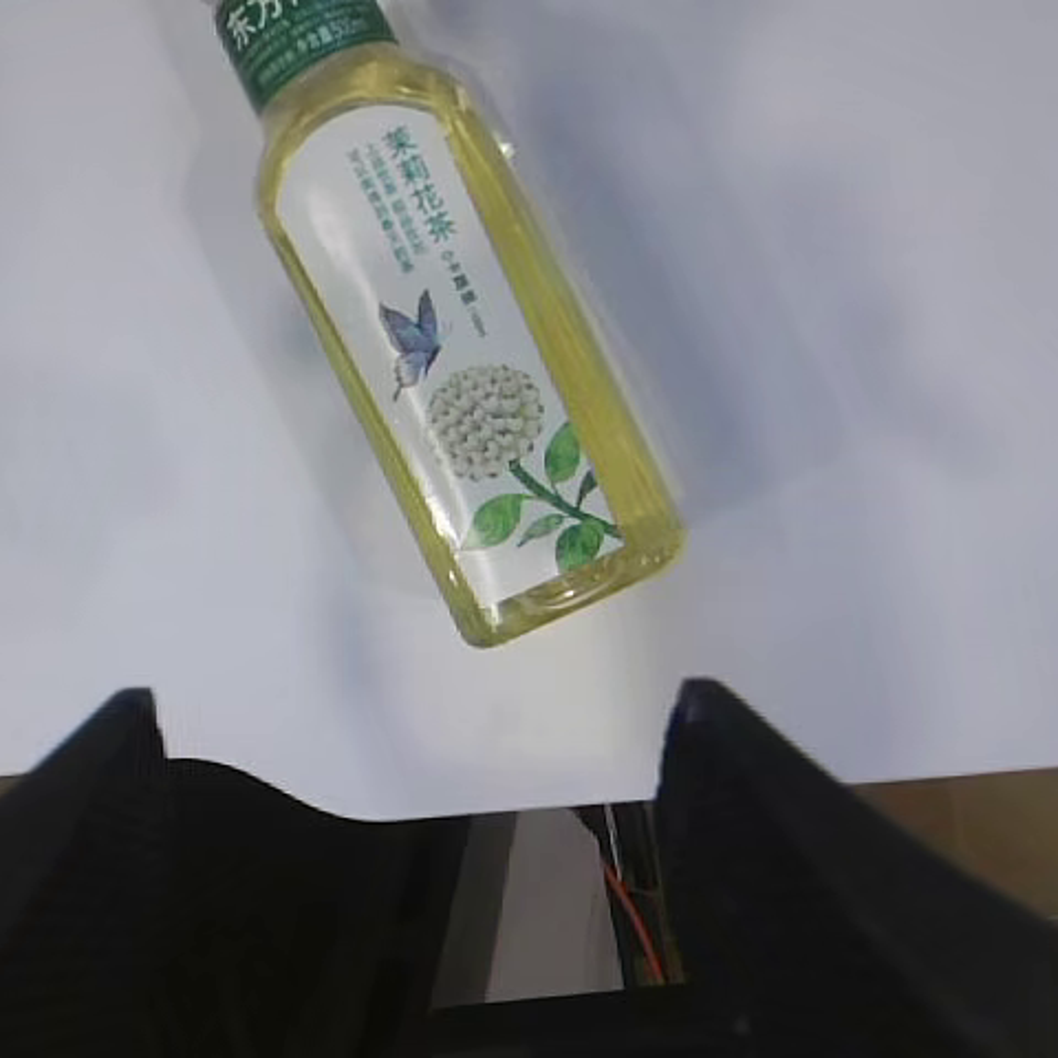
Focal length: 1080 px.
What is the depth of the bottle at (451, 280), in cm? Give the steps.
Actual span ≈ 5.8 cm
Edge pixels: (322, 343), (544, 236)
Span in pixels = √((544 - 322)² + (343 - 236)²) = 246 px
Depth = focal length · actual span / span in pixels = 1080 · 5.8 / 246 = 25.5 cm
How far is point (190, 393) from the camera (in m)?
0.321
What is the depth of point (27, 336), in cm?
32.9
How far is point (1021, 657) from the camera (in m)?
0.286
